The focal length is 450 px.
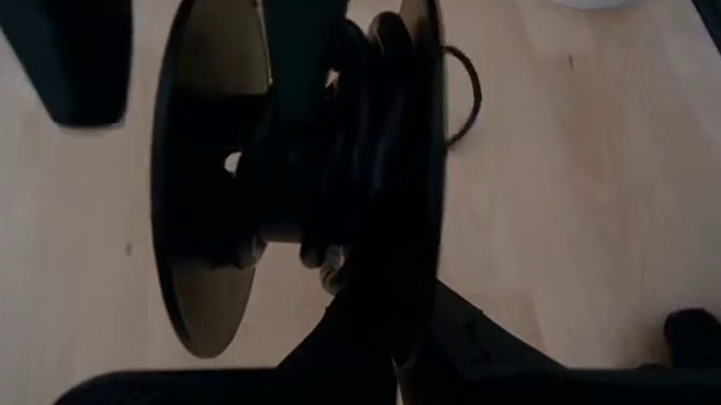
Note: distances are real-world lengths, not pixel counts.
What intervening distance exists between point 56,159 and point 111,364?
147 mm

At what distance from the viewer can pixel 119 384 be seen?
0.113ft

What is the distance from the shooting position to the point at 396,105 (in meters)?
0.081

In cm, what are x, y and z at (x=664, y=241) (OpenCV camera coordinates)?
(17.4, 2.2, 25.8)

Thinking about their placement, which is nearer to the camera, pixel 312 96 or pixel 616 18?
pixel 312 96

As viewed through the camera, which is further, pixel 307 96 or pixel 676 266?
pixel 676 266

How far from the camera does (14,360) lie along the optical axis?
0.247m

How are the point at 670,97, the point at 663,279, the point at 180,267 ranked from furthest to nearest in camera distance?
1. the point at 670,97
2. the point at 663,279
3. the point at 180,267

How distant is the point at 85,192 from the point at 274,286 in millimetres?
144

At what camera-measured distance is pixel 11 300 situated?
0.261 metres

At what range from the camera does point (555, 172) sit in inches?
10.89

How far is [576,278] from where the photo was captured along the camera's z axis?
0.253 meters

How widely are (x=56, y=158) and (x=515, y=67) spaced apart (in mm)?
320

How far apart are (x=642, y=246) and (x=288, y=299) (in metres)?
0.205

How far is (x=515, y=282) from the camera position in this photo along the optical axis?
9.98 inches

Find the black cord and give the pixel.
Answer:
(368, 154)

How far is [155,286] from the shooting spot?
261mm

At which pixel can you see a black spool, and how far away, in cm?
(307, 169), 8.6 cm

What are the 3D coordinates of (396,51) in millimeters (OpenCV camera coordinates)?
(7, -29, 85)
